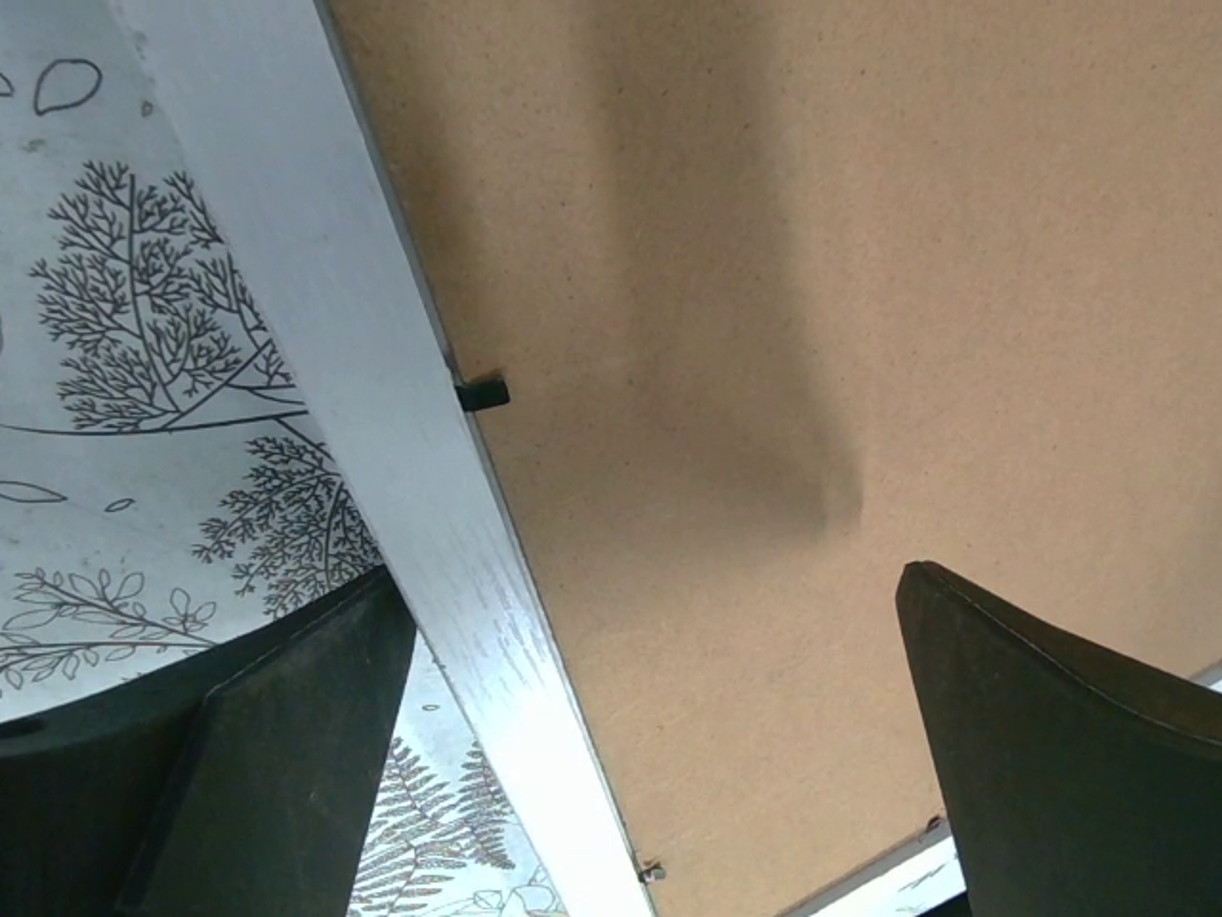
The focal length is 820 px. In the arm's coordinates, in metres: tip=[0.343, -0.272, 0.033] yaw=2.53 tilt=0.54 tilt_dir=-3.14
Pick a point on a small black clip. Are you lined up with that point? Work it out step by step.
Small black clip: pixel (484, 392)
Spot straight below the gripper: (654, 556)
Gap right in the image ≈ -0.028 m
Gap up in the image ≈ 0.039 m
Image right, in the arm's axes = (cos(yaw), sin(yaw)) = (cos(2.53), sin(2.53)) = (-0.819, 0.574)
Image up, in the arm's axes = (-sin(yaw), cos(yaw)) = (-0.574, -0.819)
Move = gap right × image right + gap up × image up = -0.028 × (-0.819, 0.574) + 0.039 × (-0.574, -0.819) = (0.001, -0.048) m
New position = tip + move = (0.343, -0.272) + (0.001, -0.048) = (0.344, -0.320) m
Length of the move = √(0.001² + (-0.048)²) = 0.048 m
Lined up (within 0.02 m)? 0.048 ≥ 0.02, so no
